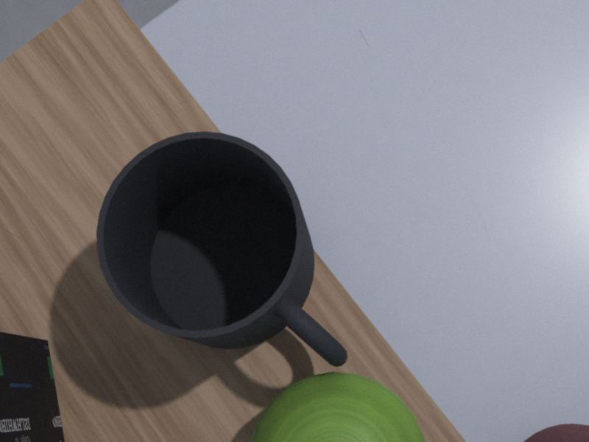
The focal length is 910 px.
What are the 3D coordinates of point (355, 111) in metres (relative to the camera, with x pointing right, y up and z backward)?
(0.033, 0.059, -0.493)

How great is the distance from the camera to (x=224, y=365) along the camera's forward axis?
47.1 centimetres

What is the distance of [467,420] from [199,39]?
0.251 m

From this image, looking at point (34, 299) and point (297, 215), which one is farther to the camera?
point (34, 299)

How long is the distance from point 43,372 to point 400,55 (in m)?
0.253

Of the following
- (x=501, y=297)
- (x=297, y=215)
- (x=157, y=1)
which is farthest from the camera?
(x=157, y=1)

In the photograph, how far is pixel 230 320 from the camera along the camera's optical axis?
0.471 m

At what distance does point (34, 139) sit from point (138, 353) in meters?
0.133

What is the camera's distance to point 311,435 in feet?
1.275

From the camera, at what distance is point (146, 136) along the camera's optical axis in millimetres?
498

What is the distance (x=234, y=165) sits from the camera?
1.445 feet

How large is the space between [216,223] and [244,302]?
0.045 meters

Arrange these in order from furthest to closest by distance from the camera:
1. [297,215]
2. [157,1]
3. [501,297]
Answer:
[157,1] → [501,297] → [297,215]

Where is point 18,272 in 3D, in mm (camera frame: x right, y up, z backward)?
(-149, -28, -488)

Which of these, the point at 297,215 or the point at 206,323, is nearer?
the point at 297,215

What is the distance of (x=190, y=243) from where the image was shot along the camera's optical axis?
18.92 inches

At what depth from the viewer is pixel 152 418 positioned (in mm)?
469

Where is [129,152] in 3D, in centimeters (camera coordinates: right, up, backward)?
(-9.1, 3.8, -49.7)

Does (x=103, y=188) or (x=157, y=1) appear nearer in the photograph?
(x=103, y=188)

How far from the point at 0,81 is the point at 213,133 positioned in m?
0.177

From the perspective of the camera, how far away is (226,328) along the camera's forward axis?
1.247ft

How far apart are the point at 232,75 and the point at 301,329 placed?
6.83 inches

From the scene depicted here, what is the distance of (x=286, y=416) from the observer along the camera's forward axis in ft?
1.311
